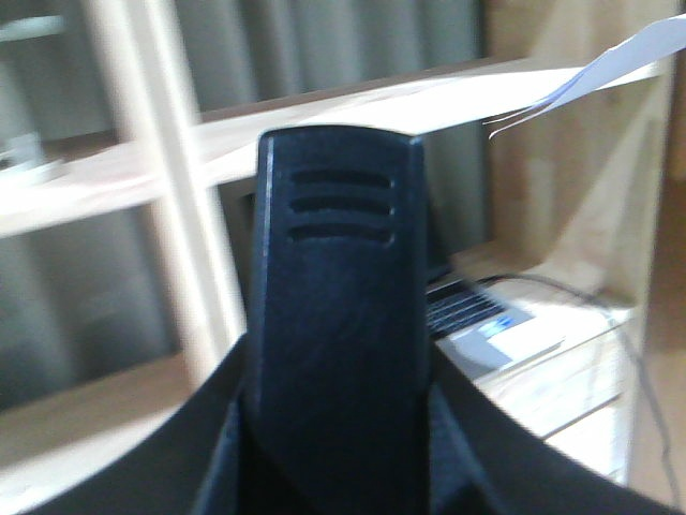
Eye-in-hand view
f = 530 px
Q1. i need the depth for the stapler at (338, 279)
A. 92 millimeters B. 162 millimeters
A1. A.

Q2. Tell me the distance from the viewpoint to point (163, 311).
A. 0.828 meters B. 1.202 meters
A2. A.

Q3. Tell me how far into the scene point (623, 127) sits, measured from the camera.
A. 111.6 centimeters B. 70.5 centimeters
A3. B.

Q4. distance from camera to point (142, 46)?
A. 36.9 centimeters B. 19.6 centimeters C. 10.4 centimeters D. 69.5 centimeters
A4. A.

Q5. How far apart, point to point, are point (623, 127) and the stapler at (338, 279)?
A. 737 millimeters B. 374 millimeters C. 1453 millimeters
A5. A.

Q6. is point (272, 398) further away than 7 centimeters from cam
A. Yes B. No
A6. A.

